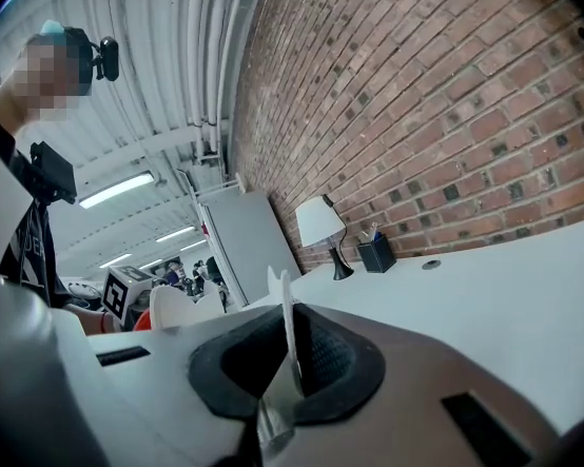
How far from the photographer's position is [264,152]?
1.229 m

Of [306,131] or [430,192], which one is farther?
[306,131]

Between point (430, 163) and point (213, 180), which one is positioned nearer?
point (430, 163)

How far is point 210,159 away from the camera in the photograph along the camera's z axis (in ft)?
7.006

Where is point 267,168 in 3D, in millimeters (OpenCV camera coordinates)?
(-213, -561, 1292)

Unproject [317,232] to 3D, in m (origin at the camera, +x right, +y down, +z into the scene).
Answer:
(0.104, -0.004, 0.637)

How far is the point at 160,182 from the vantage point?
1.897m

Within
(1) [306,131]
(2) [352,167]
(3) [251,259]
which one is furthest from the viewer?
(3) [251,259]

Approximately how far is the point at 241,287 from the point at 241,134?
153.3 cm

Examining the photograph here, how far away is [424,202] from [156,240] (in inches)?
204.50

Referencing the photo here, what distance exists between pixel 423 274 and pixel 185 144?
2.951m

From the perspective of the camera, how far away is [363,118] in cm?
47.0

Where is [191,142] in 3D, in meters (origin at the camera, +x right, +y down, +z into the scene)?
(-1.546, -1.383, 1.987)

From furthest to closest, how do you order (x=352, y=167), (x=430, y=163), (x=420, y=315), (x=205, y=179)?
(x=205, y=179) → (x=352, y=167) → (x=430, y=163) → (x=420, y=315)

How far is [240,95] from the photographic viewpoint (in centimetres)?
117.8

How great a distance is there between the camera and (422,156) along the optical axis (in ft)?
1.210

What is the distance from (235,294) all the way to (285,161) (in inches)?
40.63

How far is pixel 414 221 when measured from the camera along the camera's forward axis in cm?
47.0

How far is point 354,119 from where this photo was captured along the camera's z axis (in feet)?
1.640

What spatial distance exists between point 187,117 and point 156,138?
490mm

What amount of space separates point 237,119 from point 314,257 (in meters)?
1.632

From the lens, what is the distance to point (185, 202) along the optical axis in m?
3.334

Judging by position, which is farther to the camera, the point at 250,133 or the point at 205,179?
the point at 205,179
